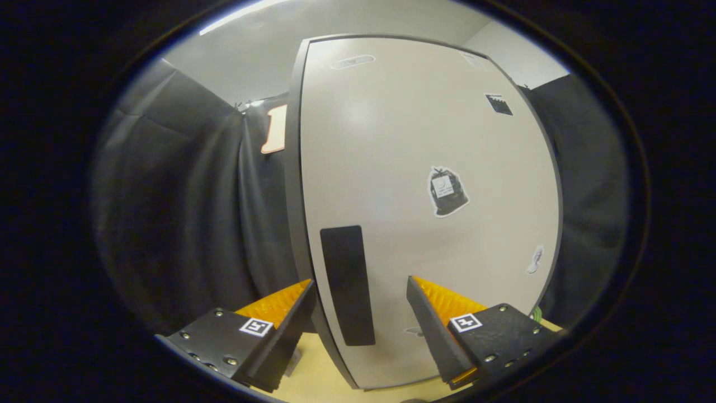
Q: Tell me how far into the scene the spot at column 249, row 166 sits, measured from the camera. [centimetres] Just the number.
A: 64.7
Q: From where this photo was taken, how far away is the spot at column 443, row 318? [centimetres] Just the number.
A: 7.5
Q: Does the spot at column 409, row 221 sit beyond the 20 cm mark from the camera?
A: No.
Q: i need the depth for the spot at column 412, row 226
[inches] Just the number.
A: 6.0
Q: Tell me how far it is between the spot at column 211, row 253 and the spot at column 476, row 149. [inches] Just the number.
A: 30.5
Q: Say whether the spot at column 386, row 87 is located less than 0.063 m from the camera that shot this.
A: No.
